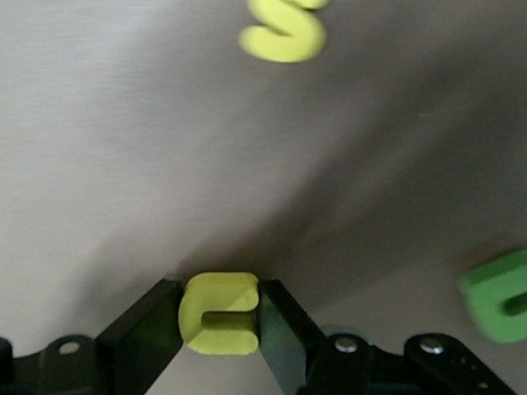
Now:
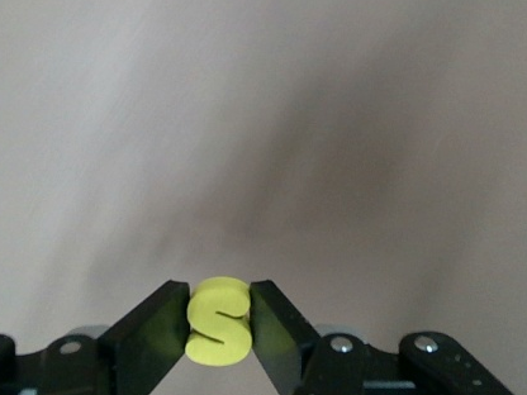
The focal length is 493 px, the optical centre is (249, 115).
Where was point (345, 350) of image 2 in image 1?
on the gripper
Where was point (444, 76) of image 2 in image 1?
out of view
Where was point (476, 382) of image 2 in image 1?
on the gripper
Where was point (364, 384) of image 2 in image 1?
on the gripper
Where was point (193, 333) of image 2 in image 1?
moved
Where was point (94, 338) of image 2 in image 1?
on the gripper
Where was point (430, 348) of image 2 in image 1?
on the gripper
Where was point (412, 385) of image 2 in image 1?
on the gripper
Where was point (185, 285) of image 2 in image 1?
on the gripper
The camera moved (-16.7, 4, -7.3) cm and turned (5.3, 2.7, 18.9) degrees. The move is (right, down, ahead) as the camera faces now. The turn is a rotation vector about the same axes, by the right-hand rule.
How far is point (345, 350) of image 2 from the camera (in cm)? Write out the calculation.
Same point in image 1: it moves with the camera, so can't triangulate
Depth by eye ≈ 10.9 cm
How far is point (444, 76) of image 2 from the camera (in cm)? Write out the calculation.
Same point in image 1: out of view, so can't triangulate
Depth by eye ≈ 21.1 cm
